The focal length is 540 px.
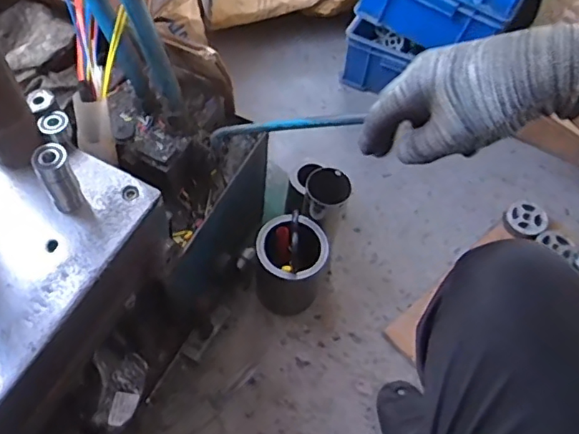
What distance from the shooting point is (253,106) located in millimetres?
1311

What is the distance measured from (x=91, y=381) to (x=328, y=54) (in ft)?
3.253

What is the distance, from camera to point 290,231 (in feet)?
2.892

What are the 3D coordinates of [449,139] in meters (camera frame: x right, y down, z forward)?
(0.112, -0.054, 0.389)

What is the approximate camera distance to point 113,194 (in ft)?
1.996

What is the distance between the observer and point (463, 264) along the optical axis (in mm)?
591

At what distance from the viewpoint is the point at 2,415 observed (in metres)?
0.504

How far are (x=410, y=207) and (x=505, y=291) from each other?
1.966 ft

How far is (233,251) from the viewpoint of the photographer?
0.988m

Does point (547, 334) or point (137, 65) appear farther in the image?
point (137, 65)

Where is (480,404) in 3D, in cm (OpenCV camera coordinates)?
(19.0, 18.8, 55.6)

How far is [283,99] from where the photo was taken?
133.2 cm

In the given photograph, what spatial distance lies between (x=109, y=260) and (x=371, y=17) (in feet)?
2.897

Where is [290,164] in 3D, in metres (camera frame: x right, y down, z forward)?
(0.001, -0.116, 1.179)

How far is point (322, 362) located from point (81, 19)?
2.259 feet

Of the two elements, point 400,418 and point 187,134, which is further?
point 400,418

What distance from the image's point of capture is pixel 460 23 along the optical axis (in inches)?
43.14

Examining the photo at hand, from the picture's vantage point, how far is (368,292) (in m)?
1.059

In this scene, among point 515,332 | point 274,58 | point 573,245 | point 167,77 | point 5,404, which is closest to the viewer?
point 5,404

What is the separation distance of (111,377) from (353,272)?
1.655 ft

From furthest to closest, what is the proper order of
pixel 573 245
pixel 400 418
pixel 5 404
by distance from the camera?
pixel 573 245, pixel 400 418, pixel 5 404

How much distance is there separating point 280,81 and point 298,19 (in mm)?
215

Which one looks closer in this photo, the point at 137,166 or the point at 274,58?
the point at 137,166
